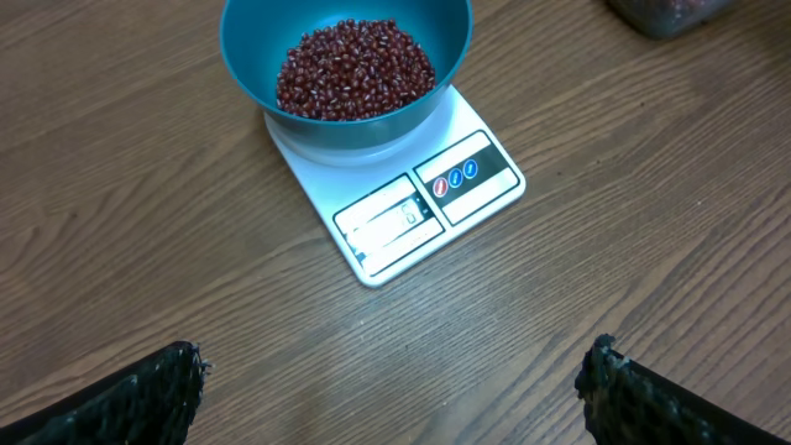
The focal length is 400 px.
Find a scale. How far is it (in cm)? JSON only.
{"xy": [402, 193], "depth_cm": 30.9}
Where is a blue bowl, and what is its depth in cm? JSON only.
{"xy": [265, 25], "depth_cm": 29.7}
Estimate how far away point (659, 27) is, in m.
0.36
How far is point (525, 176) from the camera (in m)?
0.34
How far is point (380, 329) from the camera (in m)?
0.29
